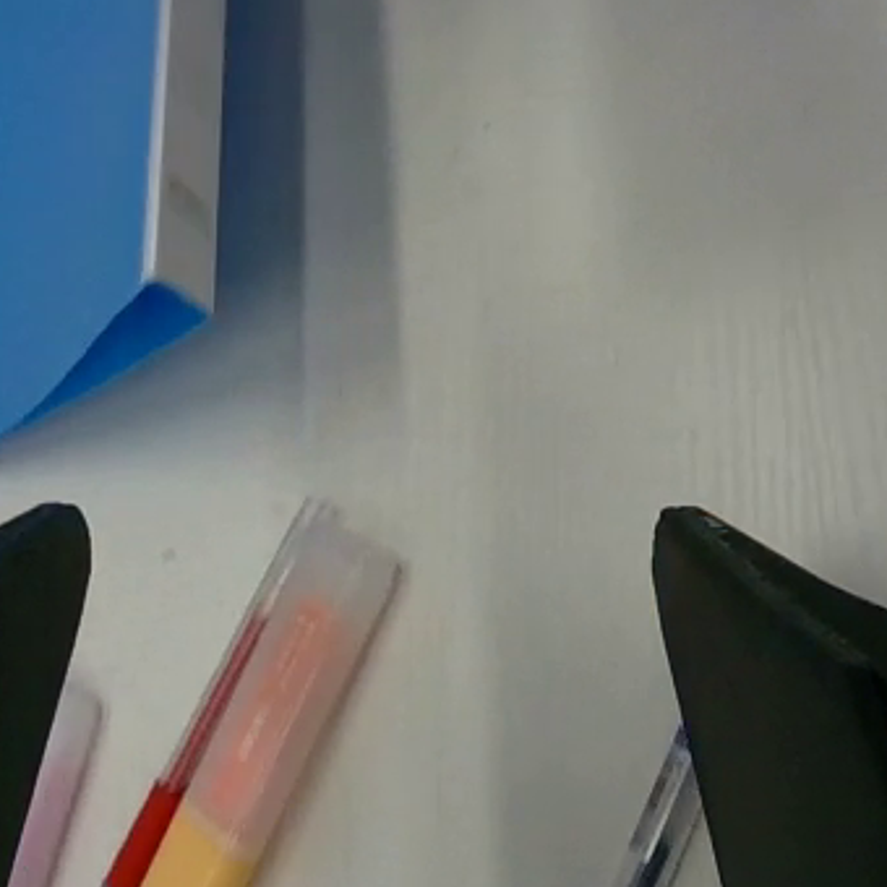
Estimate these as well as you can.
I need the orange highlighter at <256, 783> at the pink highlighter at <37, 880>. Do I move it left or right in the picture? left
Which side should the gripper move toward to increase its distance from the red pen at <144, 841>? right
